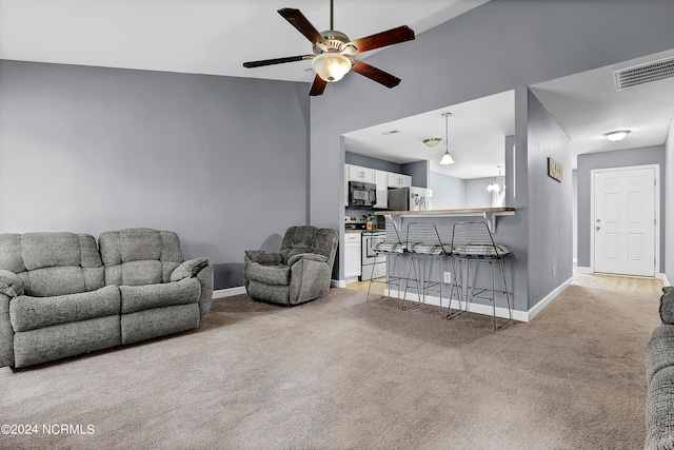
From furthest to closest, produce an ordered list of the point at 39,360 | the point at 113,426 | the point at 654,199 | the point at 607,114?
the point at 654,199, the point at 607,114, the point at 39,360, the point at 113,426

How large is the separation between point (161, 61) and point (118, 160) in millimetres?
1238

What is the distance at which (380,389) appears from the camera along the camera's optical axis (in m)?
2.03

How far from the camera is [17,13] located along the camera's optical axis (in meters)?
2.88

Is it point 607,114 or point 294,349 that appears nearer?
point 294,349

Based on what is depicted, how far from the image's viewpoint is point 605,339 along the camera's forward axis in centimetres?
291

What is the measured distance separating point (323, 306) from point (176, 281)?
1.67 m

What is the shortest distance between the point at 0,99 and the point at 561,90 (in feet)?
18.4

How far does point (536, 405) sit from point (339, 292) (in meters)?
3.16

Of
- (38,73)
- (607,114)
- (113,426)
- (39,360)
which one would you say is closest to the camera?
(113,426)

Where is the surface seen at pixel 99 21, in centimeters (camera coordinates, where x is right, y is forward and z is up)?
(-217, 311, 185)

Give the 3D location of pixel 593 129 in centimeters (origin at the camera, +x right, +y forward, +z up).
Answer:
(371, 494, 139)

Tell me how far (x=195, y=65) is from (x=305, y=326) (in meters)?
3.35

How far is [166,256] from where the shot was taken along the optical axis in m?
3.61

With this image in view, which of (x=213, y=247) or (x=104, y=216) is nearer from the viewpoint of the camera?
(x=104, y=216)

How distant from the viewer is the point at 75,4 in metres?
2.88

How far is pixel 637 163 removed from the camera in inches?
244

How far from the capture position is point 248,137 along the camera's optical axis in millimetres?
4848

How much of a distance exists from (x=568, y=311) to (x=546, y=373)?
2.00 metres

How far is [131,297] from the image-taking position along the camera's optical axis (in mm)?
2711

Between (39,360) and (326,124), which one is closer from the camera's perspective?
(39,360)

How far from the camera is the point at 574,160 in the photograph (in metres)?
7.13

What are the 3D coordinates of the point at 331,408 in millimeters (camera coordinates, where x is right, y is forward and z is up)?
(-31, 1821, -978)
